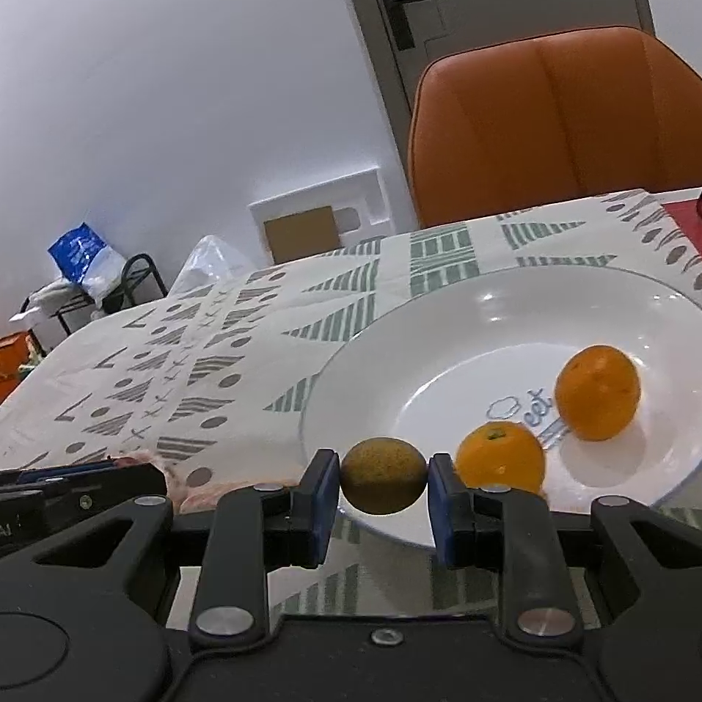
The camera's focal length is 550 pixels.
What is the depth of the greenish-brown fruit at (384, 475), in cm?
13.4
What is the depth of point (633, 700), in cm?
4.1
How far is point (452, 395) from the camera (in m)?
0.30
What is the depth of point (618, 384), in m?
0.22
